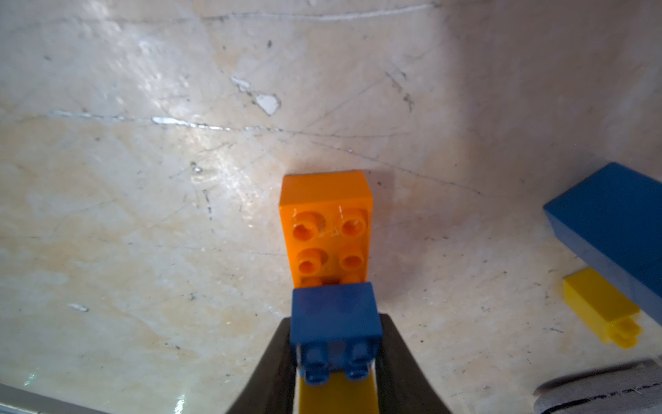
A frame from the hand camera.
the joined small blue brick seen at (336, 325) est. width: 3.1 cm.
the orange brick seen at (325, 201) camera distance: 7.8 cm.
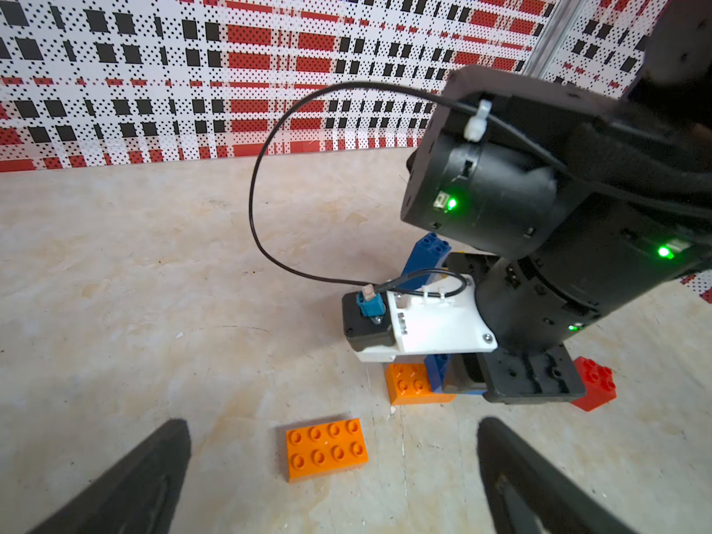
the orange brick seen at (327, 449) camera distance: 23.8 cm.
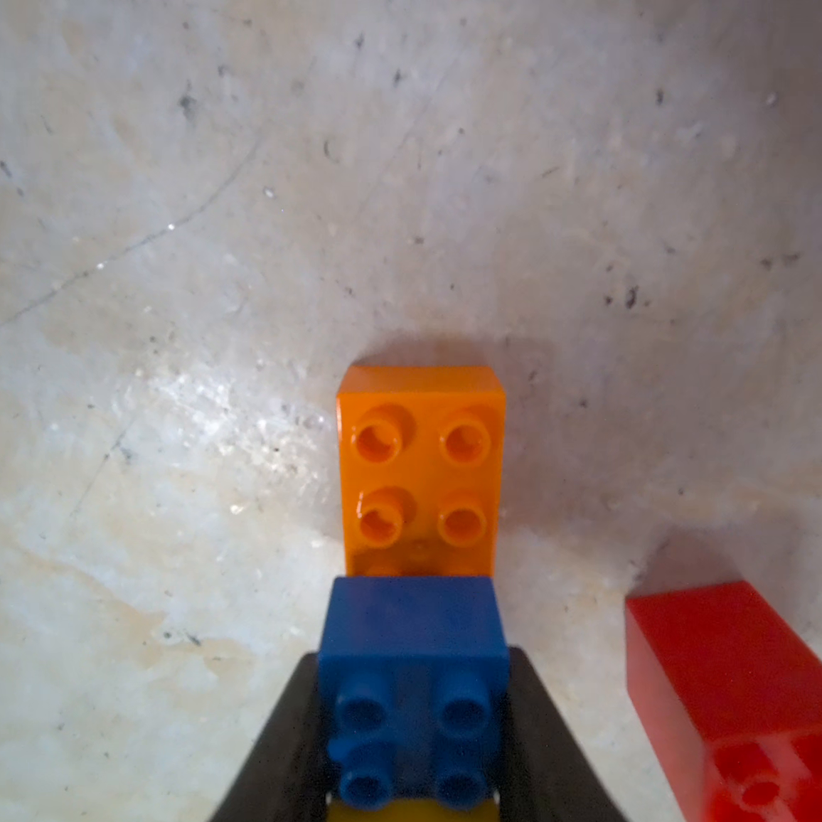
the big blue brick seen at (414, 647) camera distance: 8.0 cm.
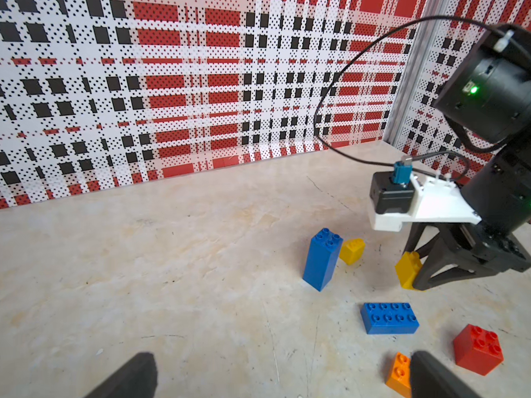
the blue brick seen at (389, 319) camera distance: 33.0 cm.
